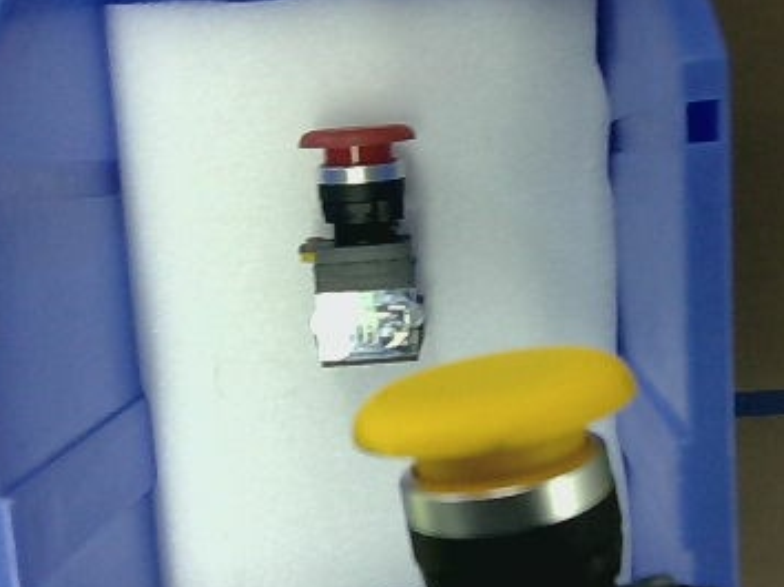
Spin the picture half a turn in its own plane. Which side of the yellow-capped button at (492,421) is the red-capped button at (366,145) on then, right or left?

Right

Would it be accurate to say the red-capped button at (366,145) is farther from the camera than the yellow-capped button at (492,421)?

Yes

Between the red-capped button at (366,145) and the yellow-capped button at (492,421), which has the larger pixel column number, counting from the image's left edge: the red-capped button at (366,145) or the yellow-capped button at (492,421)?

The yellow-capped button

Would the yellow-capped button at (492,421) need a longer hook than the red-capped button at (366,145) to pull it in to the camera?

No

